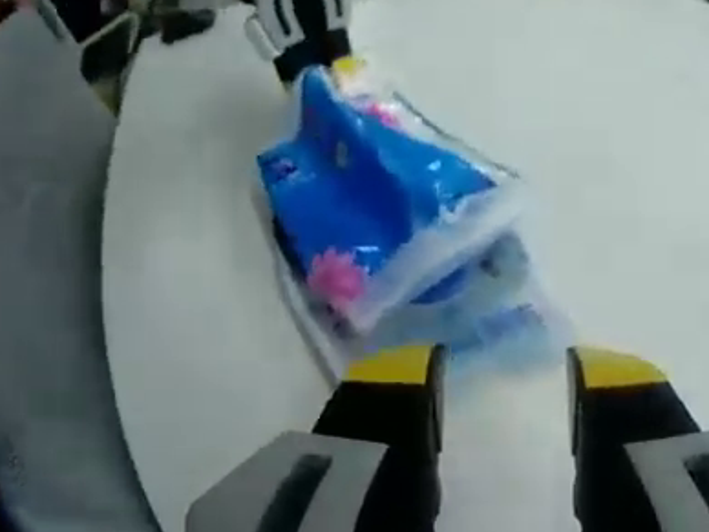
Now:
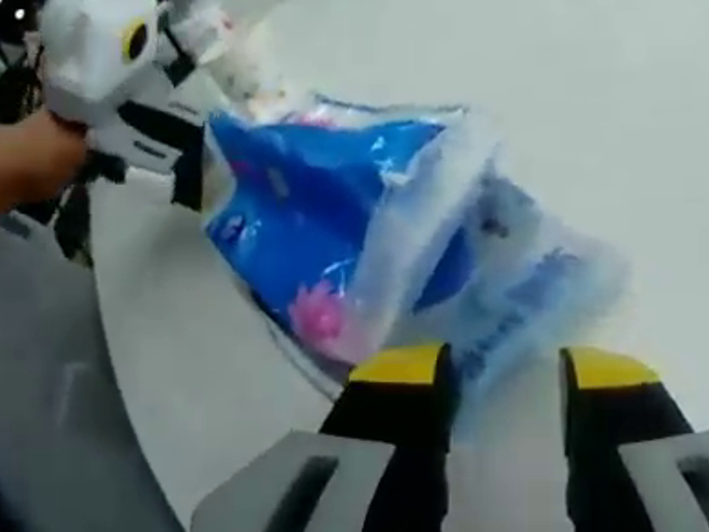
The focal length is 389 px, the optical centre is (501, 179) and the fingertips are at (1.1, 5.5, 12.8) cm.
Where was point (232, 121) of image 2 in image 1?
[323, 86]
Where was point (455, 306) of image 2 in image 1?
[439, 310]
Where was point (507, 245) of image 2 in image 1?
[492, 284]
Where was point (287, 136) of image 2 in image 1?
[366, 123]
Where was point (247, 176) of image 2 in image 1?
[315, 135]
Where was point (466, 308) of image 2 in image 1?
[446, 316]
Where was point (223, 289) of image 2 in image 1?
[244, 201]
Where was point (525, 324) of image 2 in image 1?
[482, 348]
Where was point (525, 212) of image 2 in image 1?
[518, 266]
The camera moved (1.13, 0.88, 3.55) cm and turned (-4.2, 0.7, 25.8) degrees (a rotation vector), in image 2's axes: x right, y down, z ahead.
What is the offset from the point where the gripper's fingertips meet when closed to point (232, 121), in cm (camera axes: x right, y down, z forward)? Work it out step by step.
Match in image 1: (323, 86)
Lens distortion: too large to triangulate
Depth by eye ≈ 14.8 cm
Right of the camera ≈ -12.5 cm
Down from the camera ≈ -2.7 cm
Offset = (right, down, depth) - fingertips = (-12.5, -2.7, 14.8) - (1.1, 5.5, 12.8) = (-13.6, -8.2, 2.0) cm
If I closed now, would that point be between the fingertips? no
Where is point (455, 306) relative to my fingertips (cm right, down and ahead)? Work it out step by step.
Match in image 1: (439, 310)
Lens distortion: small
Without the rotation = (439, 310) rotated by (4.2, -0.7, -25.8) degrees = (491, 294)
Shift in x = 491 - 455 = 36 px
Pixels from centre = 491 - 501 = -10 px
Depth = (focal length * move right - pixels from centre * move ahead) / shift = (389 * 1.13 - (-10) * 3.55) / 36 = (439.57 - (-35.5)) / 36 = 475.07 / 36 = 13.2 cm
Right of the camera ≈ -1.6 cm
Down from the camera ≈ 4.5 cm
Offset = (right, down, depth) - fingertips = (-1.6, 4.5, 13.2) - (1.1, 5.5, 12.8) = (-2.7, -1.0, 0.4) cm
If I closed now, would that point be between the fingertips? maybe
